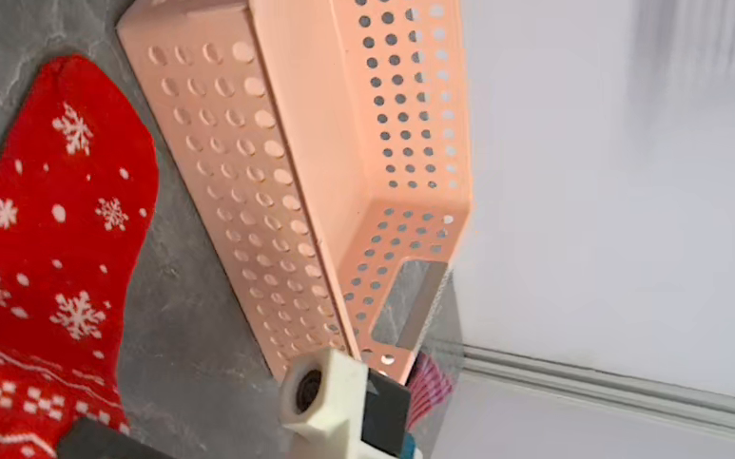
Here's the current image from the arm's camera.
Q: Which is closest to the camera between point 646,339 and point 446,76?
Options: point 646,339 | point 446,76
A: point 446,76
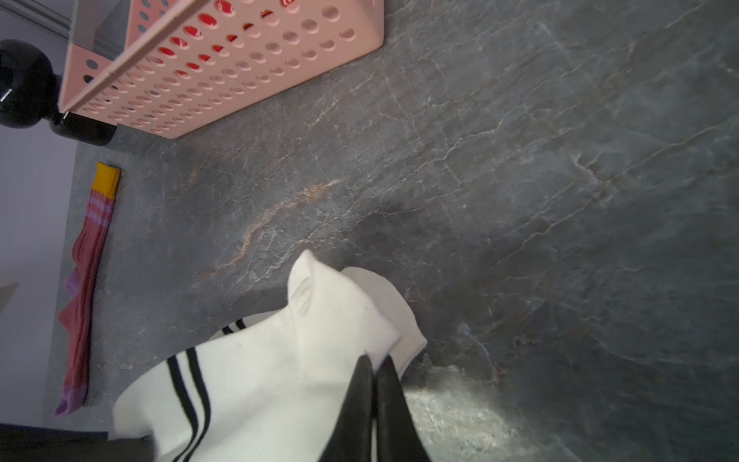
Q: Which is closest to the camera between point 71,285 and point 619,233?
Options: point 71,285 | point 619,233
A: point 619,233
